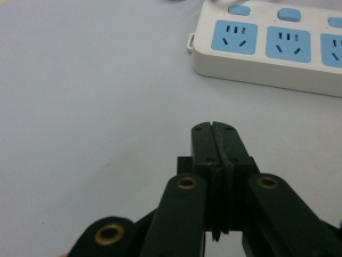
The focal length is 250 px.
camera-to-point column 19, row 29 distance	25.9 centimetres
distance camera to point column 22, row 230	17.1 centimetres
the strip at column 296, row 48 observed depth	18.5 centimetres
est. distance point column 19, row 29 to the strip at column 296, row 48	26.3 centimetres
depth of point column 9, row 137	20.4 centimetres
